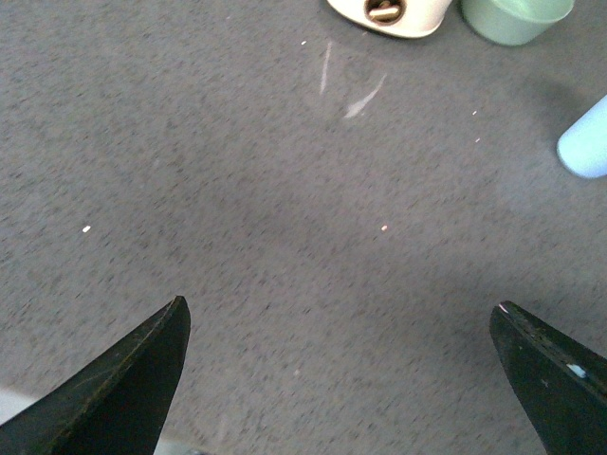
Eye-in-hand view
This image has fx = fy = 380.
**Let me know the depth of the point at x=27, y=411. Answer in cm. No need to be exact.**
Approximately 6 centimetres

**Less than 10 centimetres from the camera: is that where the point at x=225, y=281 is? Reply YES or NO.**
NO

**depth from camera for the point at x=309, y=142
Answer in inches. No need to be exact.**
Approximately 13 inches

